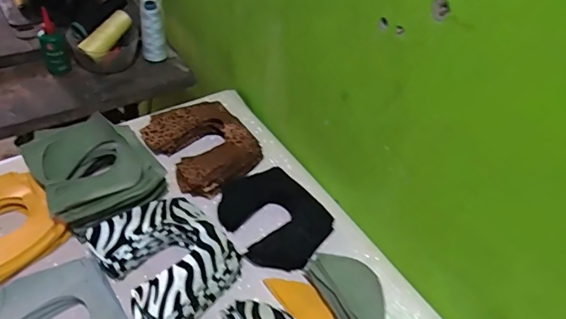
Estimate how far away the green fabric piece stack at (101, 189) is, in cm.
64.5
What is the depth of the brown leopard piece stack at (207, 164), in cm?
73.3
